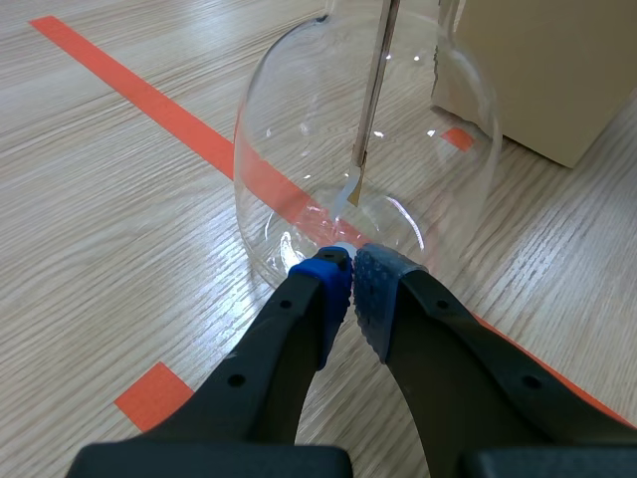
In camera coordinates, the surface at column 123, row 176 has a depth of 0.207 m.
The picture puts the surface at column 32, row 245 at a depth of 0.178 m.
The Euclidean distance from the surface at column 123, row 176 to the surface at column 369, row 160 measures 0.134 m.
